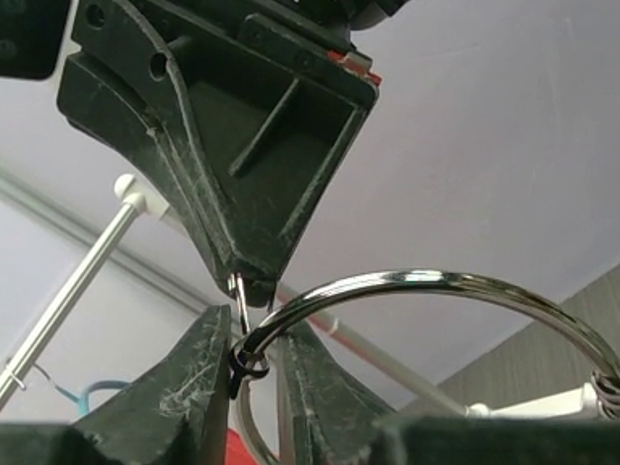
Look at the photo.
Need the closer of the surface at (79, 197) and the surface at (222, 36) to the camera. The surface at (222, 36)
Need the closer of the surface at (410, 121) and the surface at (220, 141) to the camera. The surface at (220, 141)
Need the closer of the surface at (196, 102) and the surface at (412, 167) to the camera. The surface at (196, 102)
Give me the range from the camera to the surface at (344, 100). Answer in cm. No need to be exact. 20cm
